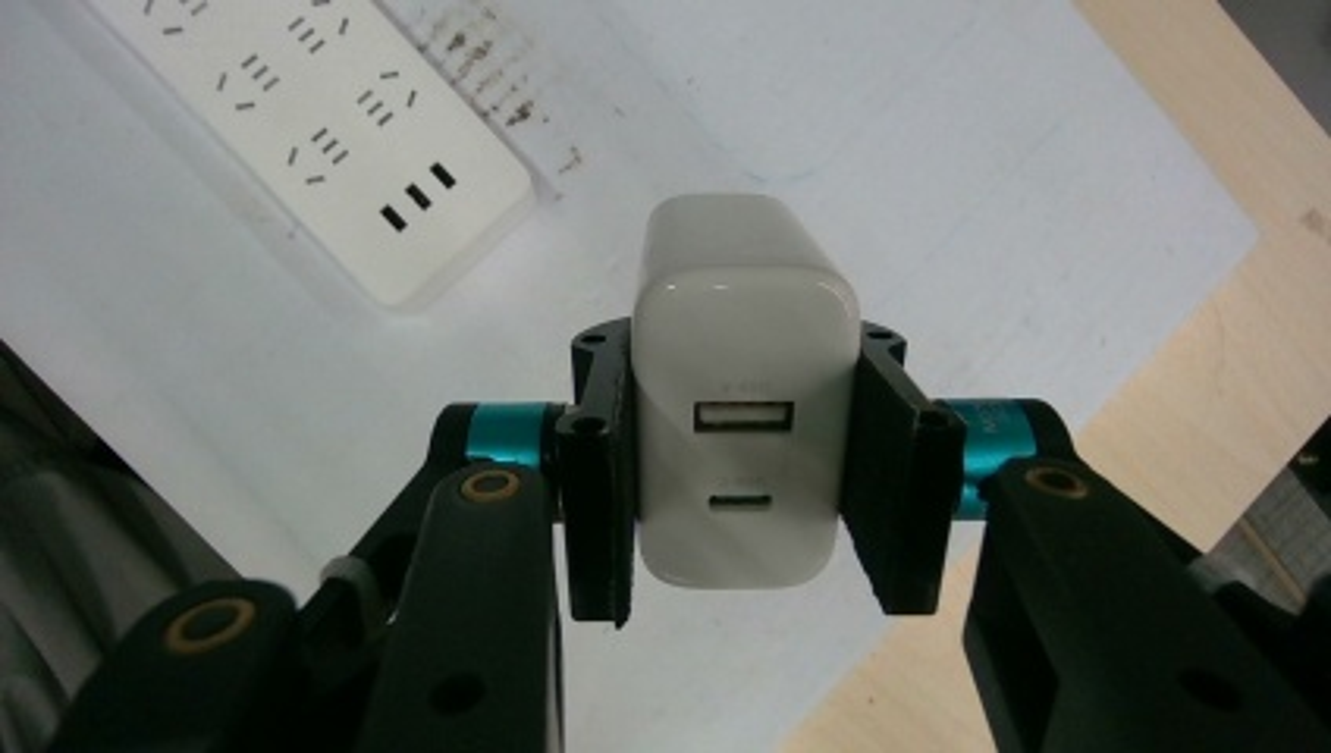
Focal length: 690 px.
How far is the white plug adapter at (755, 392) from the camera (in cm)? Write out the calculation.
Physical size ≈ 3.1 cm
Edge pixels: (638, 392), (849, 392)
Apparent size = 849 - 638 = 211 px
Distance = focal length × physical size / apparent size = 690 × 3.1 / 211 = 10.1 cm
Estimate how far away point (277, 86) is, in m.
0.289
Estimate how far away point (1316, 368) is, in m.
0.385
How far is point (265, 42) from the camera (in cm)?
28.8
